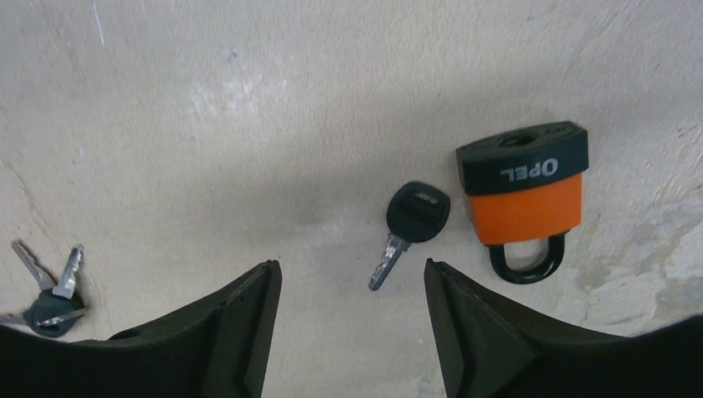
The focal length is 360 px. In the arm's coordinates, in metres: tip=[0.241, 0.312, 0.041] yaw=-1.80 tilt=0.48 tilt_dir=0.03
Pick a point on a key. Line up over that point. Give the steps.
Key: at (418, 206)
Spot straight below the gripper: (362, 237)
Error right in the image ≈ 0.025 m
Error up in the image ≈ 0.019 m
Image right, in the arm's axes = (cos(yaw), sin(yaw)) = (cos(-1.80), sin(-1.80)) = (-0.227, -0.974)
Image up, in the arm's axes = (-sin(yaw), cos(yaw)) = (0.974, -0.227)
Move = error right × image right + error up × image up = 0.025 × (-0.227, -0.974) + 0.019 × (0.974, -0.227) = (0.013, -0.029) m
Target = tip + move = (0.241, 0.312) + (0.013, -0.029) = (0.254, 0.283) m
Length of the move = √(0.013² + (-0.029)²) = 0.032 m
Already lined up (within 0.02 m)? 0.032 ≥ 0.02, so no
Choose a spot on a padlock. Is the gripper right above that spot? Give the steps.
Padlock: at (523, 165)
Spot straight below the gripper: (362, 237)
Error right in the image ≈ 0.062 m
Error up in the image ≈ 0.044 m
Image right, in the arm's axes = (cos(yaw), sin(yaw)) = (cos(-1.80), sin(-1.80)) = (-0.227, -0.974)
Image up, in the arm's axes = (-sin(yaw), cos(yaw)) = (0.974, -0.227)
Move = error right × image right + error up × image up = 0.062 × (-0.227, -0.974) + 0.044 × (0.974, -0.227) = (0.029, -0.070) m
Target = tip + move = (0.241, 0.312) + (0.029, -0.070) = (0.270, 0.242) m
Length of the move = √(0.029² + (-0.070)²) = 0.076 m
Lined up (within 0.02 m)? 0.076 ≥ 0.02, so no
